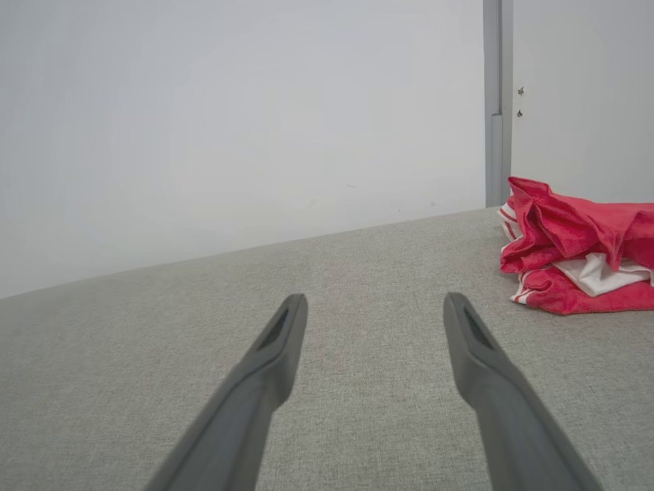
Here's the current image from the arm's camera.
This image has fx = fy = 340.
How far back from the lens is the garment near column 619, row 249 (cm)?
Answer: Roughly 22.4 centimetres from the viewpoint.
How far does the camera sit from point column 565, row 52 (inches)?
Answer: The camera is 20.9 inches from point column 565, row 52.
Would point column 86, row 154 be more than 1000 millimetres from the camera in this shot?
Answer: No
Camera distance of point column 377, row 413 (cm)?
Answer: I'd estimate 21.9 centimetres.
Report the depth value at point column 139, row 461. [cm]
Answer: I'd say 23.8 centimetres.
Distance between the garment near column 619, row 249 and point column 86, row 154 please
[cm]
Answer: I'd say 77.1 centimetres.
